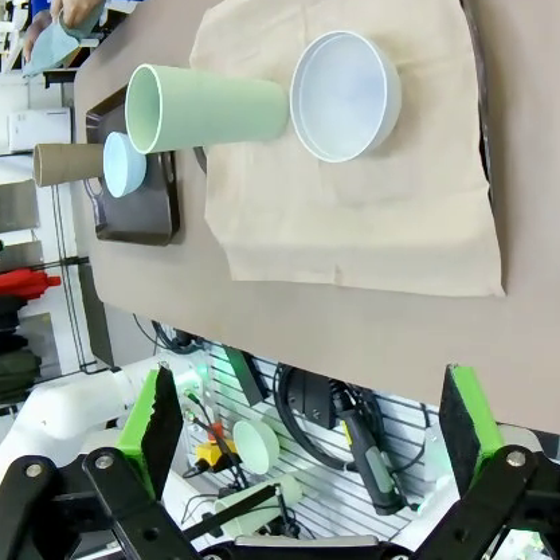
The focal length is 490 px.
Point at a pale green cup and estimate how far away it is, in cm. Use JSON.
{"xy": [204, 106], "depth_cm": 44.4}
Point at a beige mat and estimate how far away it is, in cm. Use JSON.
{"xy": [406, 224], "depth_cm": 41.7}
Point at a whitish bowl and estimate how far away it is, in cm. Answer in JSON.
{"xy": [345, 94], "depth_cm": 45.1}
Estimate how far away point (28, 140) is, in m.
3.824
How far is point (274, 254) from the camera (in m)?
0.571
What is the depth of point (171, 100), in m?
0.414
